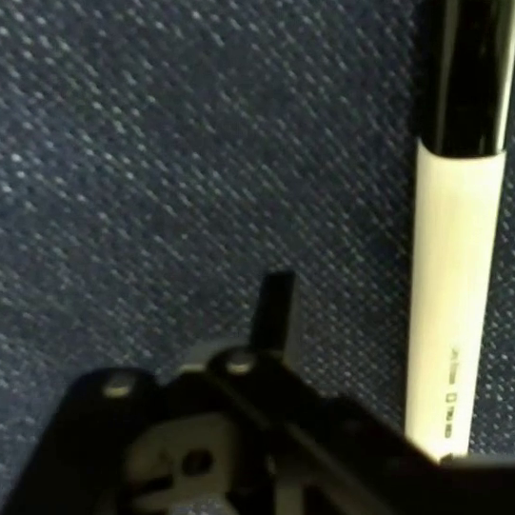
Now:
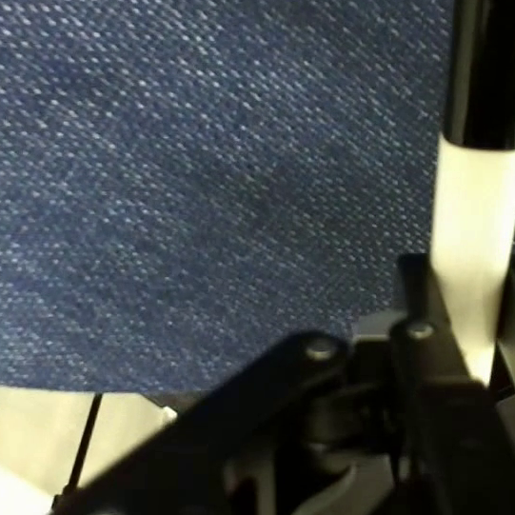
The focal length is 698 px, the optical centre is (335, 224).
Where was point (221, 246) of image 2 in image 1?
hidden
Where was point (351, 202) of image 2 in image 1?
hidden
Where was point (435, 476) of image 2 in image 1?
on the gripper
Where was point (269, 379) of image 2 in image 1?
on the gripper
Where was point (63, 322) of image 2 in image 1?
out of view
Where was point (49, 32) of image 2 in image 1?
out of view
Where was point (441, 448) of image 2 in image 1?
on the gripper
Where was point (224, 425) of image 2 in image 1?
on the gripper
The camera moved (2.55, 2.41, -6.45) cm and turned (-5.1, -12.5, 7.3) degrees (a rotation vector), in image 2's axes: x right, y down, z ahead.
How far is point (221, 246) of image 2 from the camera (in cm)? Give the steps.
Same point in image 1: hidden, so can't triangulate
Estimated depth ≈ 26.2 cm
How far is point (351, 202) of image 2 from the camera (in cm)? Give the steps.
Same point in image 1: hidden, so can't triangulate
Estimated depth ≈ 25.3 cm
